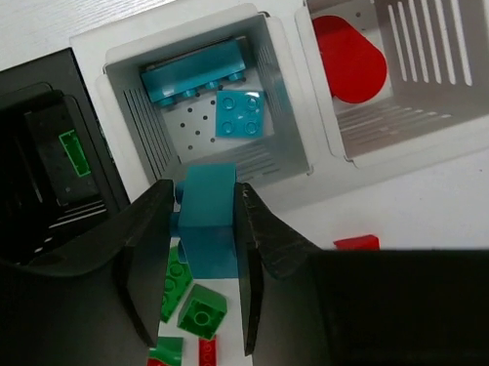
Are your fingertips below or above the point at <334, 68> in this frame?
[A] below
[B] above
A
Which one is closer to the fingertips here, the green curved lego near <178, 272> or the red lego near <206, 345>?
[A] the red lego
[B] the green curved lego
B
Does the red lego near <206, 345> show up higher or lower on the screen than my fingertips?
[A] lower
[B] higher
A
